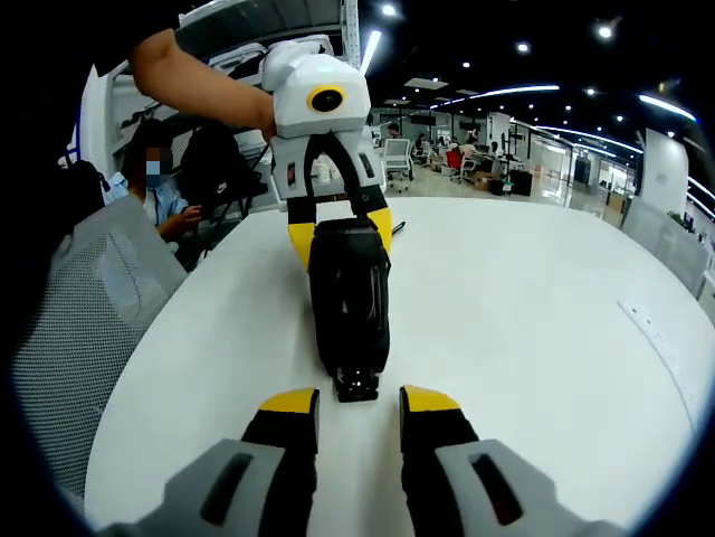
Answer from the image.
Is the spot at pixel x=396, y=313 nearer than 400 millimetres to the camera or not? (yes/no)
yes
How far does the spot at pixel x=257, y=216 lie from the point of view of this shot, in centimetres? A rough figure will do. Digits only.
48
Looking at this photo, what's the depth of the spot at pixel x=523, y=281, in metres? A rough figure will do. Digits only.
0.23
